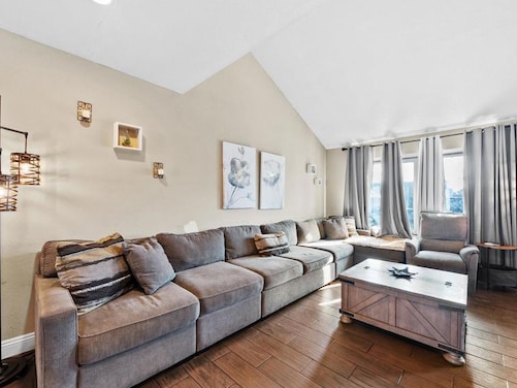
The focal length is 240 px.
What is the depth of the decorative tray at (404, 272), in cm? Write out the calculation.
Endpoints: (389, 272), (416, 272)
Real size ≈ 26.4 cm
Size in the image = 416 − 389 = 27 px
Depth = focal length × real size / size in the image = 240 × 26.4 / 27 = 234.7 cm
